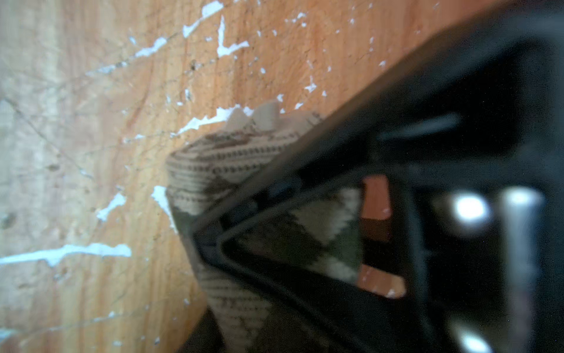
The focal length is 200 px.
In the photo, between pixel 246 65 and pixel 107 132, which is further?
pixel 246 65

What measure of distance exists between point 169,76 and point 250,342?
3.65 inches

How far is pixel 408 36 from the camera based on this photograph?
0.521 ft

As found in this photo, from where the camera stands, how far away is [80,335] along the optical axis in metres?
0.071

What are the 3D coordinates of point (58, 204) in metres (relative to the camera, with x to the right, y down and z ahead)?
(-0.073, 0.011, 0.067)

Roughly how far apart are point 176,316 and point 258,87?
0.106 meters

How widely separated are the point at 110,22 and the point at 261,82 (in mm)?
60

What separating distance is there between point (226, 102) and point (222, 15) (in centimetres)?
3.6

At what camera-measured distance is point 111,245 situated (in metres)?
0.074

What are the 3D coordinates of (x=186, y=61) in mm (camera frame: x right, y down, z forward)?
(-37, -43, 83)

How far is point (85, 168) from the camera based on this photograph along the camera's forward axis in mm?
70

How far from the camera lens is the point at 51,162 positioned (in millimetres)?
65

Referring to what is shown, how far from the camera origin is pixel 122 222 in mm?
76

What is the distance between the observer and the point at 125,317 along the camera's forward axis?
0.255 ft

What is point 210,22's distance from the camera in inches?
3.41

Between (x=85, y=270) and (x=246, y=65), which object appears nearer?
(x=85, y=270)

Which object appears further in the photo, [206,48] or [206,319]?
[206,48]
